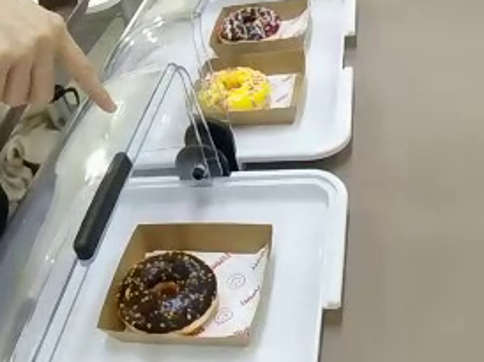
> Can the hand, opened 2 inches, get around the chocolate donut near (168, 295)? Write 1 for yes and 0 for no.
0
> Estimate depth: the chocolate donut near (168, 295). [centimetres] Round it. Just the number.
57
